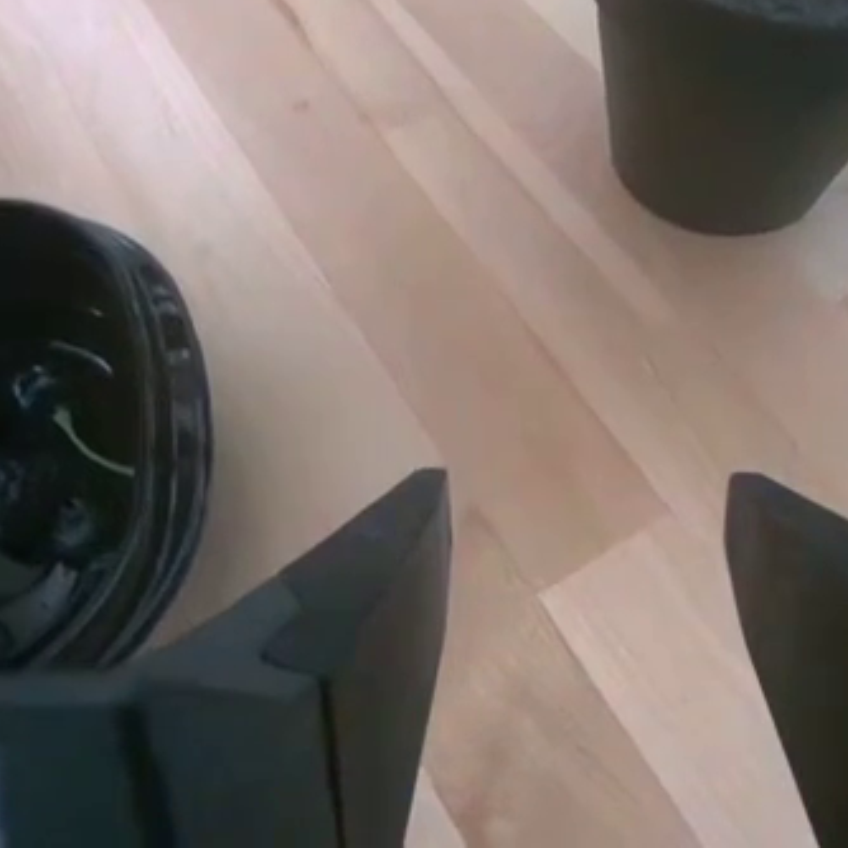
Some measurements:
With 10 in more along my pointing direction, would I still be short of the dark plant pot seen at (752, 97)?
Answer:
no
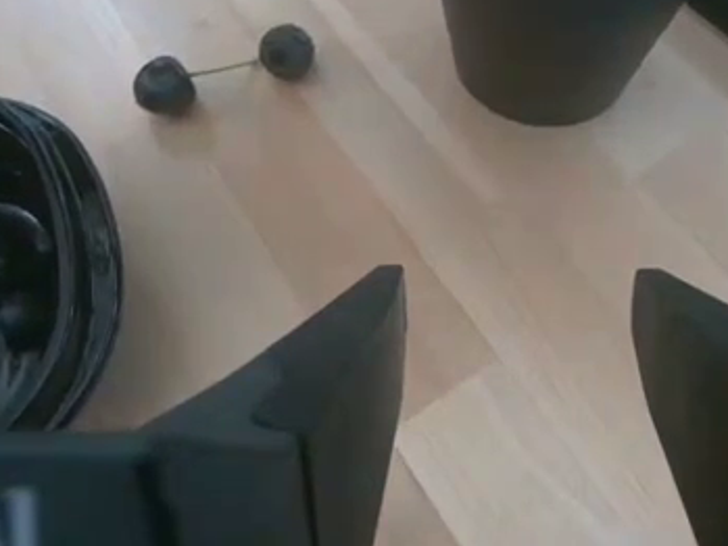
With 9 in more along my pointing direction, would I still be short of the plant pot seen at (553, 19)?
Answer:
no
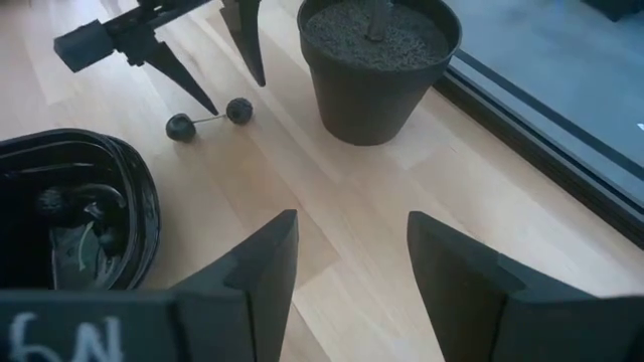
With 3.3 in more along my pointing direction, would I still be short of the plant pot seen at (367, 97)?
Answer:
yes
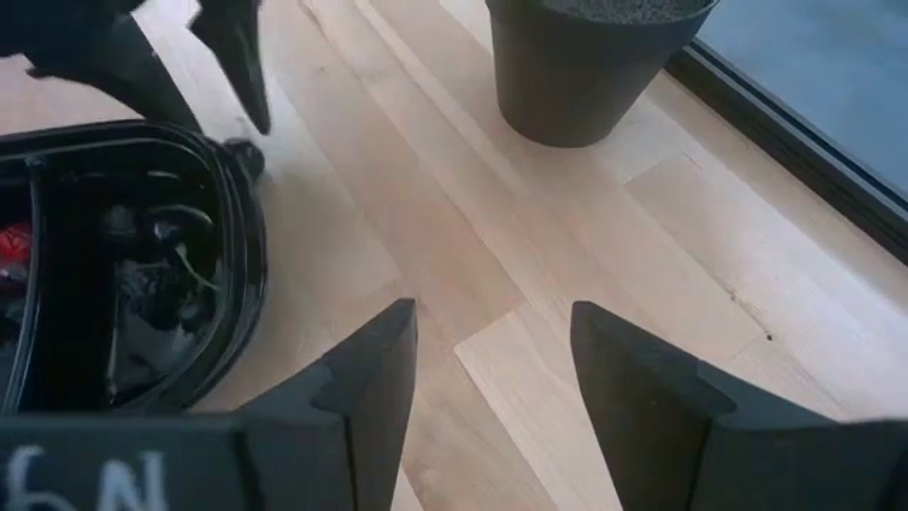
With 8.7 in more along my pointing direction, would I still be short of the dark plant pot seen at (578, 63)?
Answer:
no
